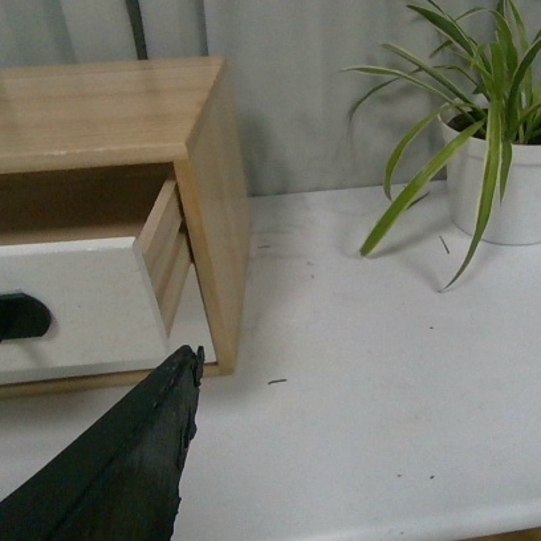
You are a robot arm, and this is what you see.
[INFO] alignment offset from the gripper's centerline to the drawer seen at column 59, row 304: left by 161 millimetres, then down by 103 millimetres
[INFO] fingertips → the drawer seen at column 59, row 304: 238 millimetres
